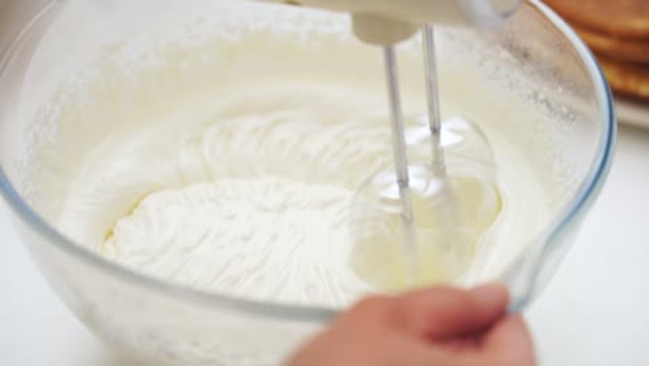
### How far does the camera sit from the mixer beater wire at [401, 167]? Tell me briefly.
Approximately 769 mm.

